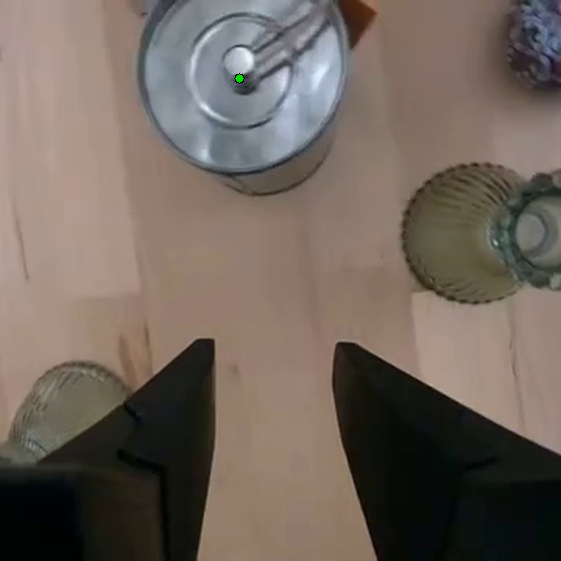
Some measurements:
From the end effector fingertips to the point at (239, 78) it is 0.11 metres.
